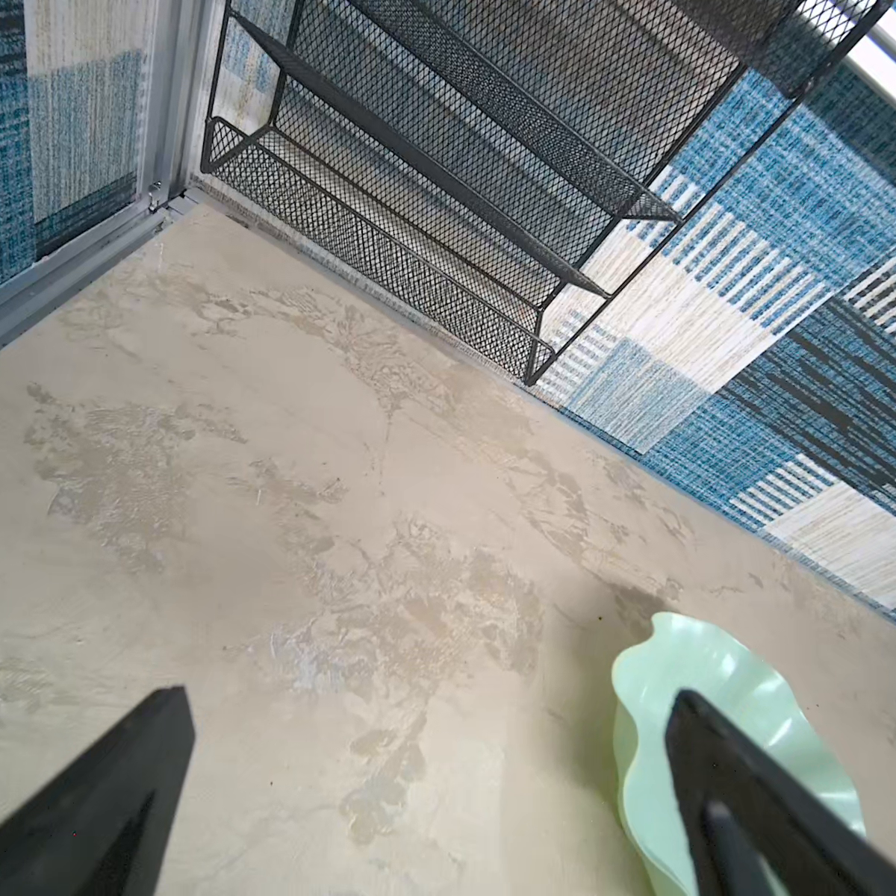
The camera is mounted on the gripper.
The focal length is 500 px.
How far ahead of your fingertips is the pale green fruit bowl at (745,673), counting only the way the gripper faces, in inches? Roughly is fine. 9 inches
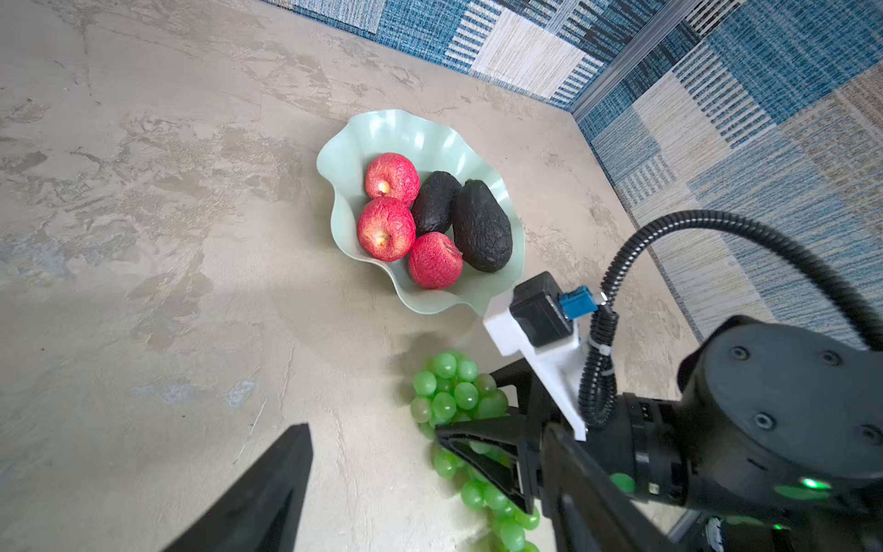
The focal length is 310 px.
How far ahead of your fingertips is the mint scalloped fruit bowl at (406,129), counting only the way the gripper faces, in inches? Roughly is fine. 13 inches
